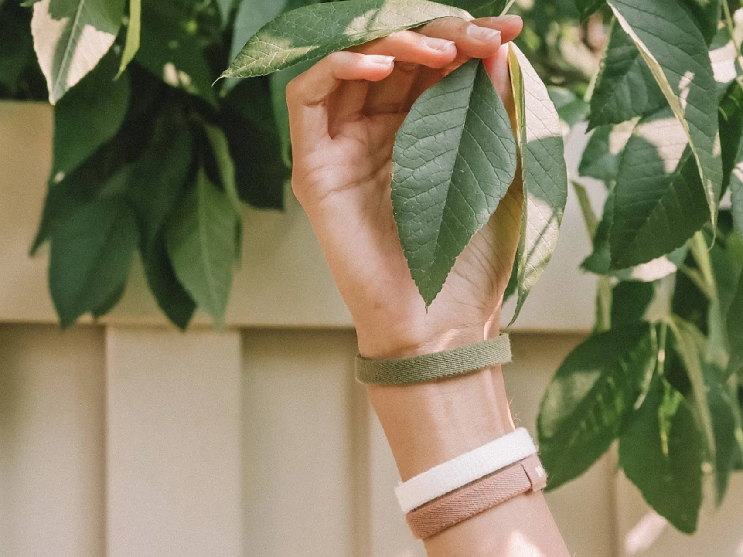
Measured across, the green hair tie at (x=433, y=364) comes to 11 mm.
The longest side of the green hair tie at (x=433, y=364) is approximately 65 mm.
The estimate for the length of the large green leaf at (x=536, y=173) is 88 mm.
